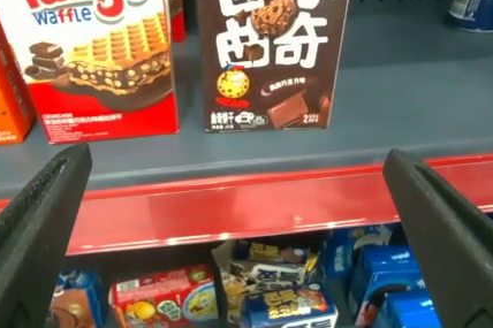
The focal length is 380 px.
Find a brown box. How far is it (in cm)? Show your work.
Pixel: (271, 44)
Endpoints: (201, 50), (340, 50)
Apparent size = 340 - 201 = 139 px
True size ≈ 8.6 cm
Depth = focal length · true size / apparent size = 380 · 8.6 / 139 = 23.5 cm
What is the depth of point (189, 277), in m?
0.547
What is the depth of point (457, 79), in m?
0.316
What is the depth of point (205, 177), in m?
0.235
